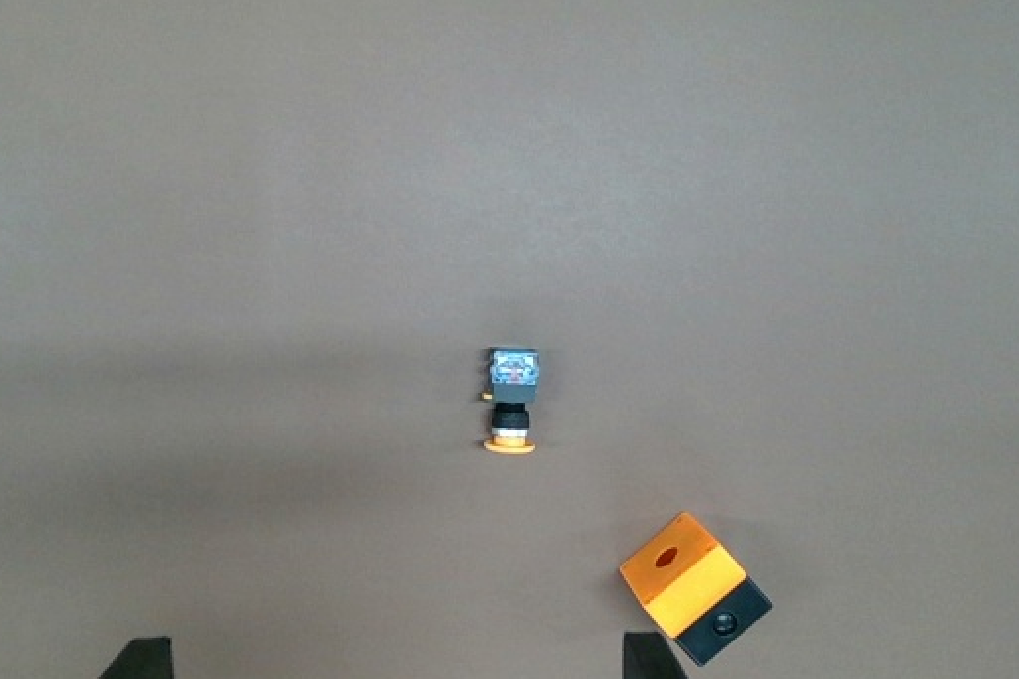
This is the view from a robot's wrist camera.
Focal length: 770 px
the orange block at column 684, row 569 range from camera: 54.8 centimeters
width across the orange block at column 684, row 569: 6.9 centimeters
